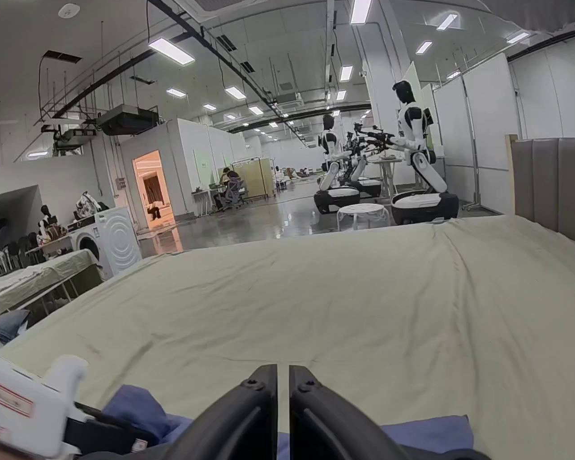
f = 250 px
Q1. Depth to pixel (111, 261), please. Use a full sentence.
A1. The depth of pixel (111, 261) is 2.29 m.

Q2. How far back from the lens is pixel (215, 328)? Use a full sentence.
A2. From the lens, pixel (215, 328) is about 0.49 m away.

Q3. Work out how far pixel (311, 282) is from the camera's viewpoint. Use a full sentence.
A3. The depth at pixel (311, 282) is 0.64 m.

